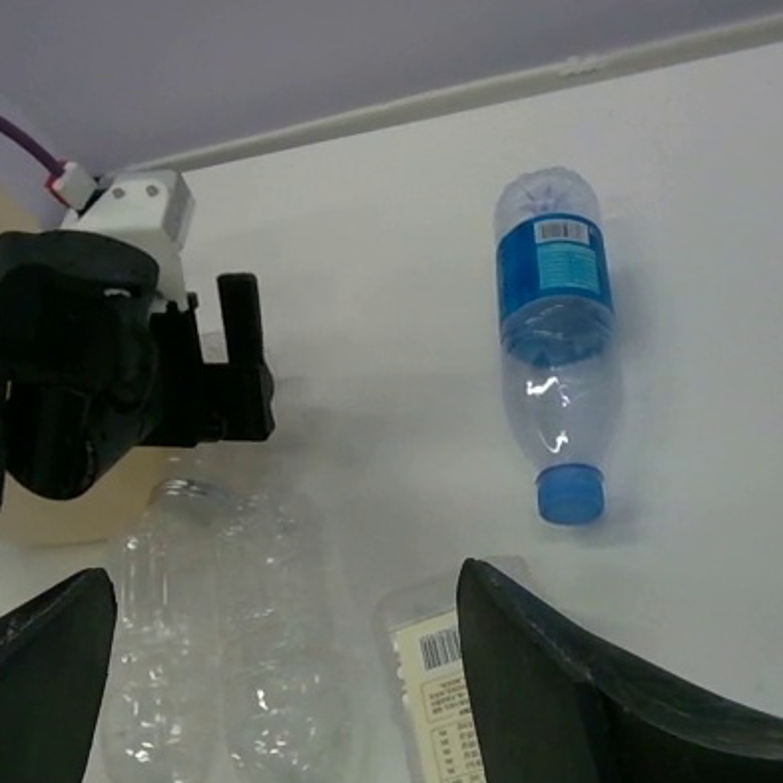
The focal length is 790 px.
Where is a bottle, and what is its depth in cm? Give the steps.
Location: (550, 258)
Edge pixels: (502, 351), (610, 343)
Span in pixels = √((610 − 502)² + (351 − 343)²) = 108 px
Actual span ≈ 5.8 cm
Depth = focal length × actual span / span in pixels = 790 × 5.8 / 108 = 42.4 cm
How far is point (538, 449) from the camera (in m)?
0.410
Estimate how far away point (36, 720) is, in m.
0.106
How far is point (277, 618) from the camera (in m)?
0.496
